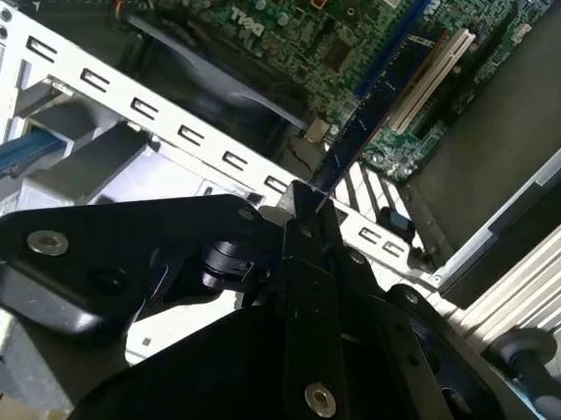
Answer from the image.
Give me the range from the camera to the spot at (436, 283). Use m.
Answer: ~0.215 m
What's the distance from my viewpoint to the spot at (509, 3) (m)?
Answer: ~0.284 m
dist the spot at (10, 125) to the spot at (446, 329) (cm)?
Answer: ~39.3 cm
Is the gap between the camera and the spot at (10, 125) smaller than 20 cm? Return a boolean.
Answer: false
